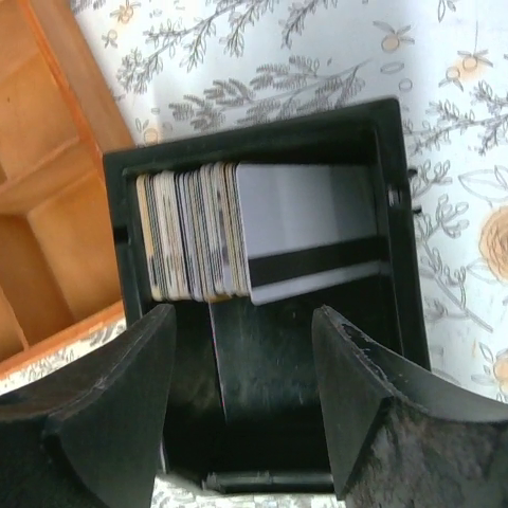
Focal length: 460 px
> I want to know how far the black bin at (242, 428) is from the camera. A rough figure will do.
26 cm
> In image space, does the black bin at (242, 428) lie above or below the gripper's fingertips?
below
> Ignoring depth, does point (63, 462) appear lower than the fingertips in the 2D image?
yes
